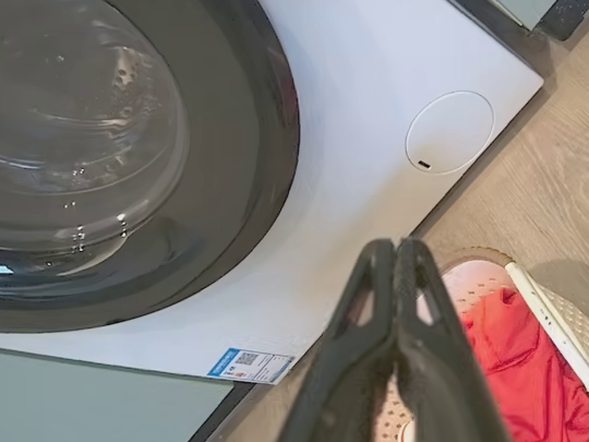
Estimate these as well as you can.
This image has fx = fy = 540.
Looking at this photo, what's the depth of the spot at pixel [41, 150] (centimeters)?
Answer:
56 cm
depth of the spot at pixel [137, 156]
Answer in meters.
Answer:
0.57 m
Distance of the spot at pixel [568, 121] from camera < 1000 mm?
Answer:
Yep
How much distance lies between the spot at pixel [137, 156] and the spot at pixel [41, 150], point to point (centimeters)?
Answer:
9 cm
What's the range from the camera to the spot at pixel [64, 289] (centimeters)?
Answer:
63 cm
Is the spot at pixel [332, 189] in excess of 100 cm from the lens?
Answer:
Nope
